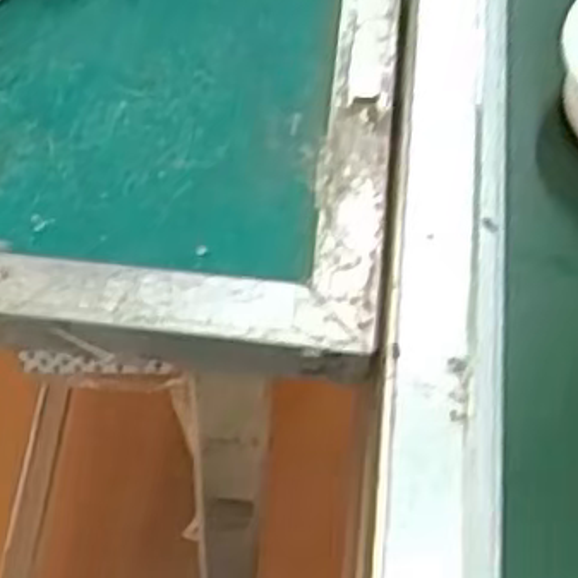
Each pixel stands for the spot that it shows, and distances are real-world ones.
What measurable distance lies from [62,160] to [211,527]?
0.218 meters

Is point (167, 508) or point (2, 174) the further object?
point (167, 508)

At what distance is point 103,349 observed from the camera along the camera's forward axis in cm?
31.1

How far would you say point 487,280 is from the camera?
30.9 centimetres

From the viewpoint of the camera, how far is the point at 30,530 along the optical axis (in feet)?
3.590

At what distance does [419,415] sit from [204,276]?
0.084 meters

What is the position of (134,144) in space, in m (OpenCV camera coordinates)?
(-0.050, -0.046, 0.349)

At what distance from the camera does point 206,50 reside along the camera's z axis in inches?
14.68

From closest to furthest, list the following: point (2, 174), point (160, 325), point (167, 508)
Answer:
point (160, 325), point (2, 174), point (167, 508)

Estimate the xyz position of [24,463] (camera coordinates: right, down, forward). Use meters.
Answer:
(-0.278, 0.184, 1.099)

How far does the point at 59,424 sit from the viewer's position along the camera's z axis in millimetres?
1091

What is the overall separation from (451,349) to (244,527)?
23.7 centimetres

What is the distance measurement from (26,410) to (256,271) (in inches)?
32.52

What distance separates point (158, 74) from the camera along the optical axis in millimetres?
366

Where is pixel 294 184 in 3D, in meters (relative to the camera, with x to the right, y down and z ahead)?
(0.001, -0.032, 0.338)

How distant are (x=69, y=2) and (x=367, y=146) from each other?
121 millimetres

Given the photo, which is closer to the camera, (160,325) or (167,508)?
(160,325)

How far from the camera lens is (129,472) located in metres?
1.090

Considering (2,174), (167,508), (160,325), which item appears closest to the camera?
(160,325)

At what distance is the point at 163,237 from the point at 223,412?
0.097 meters

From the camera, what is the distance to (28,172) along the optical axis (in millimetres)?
339

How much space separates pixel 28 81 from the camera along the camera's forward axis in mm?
360
